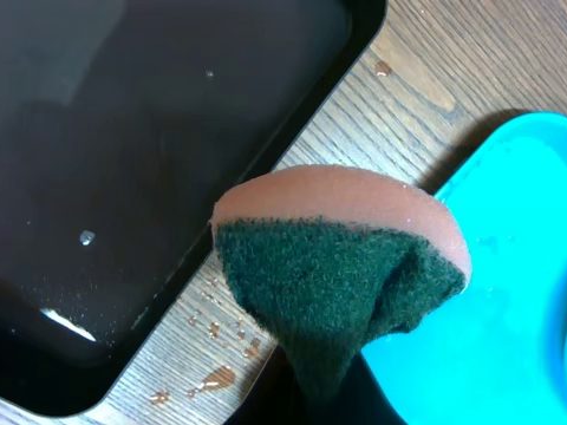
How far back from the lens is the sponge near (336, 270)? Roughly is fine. Approximately 64mm.
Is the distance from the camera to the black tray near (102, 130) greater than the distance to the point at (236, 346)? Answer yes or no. No
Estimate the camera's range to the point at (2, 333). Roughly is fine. 220mm.
